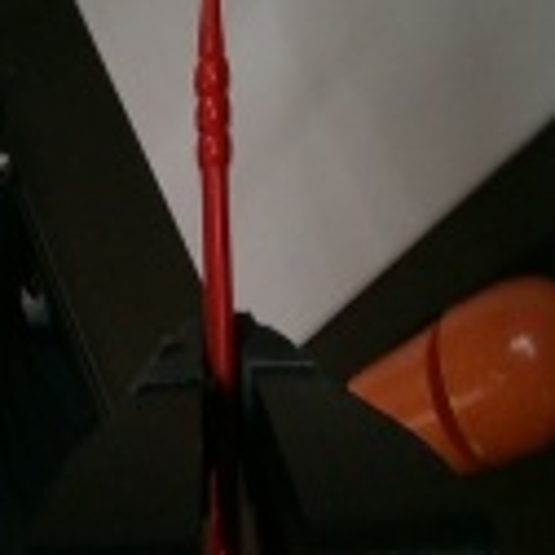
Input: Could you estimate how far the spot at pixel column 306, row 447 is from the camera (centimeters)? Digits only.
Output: 9.1
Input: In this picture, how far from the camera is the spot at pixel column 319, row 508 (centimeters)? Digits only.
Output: 8.0
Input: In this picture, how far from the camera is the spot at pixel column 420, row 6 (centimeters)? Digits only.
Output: 22.6
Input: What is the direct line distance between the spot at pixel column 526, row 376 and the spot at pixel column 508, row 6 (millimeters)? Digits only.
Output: 81
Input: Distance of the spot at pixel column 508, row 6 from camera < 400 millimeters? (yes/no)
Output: Yes
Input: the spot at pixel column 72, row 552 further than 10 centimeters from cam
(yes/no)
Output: No
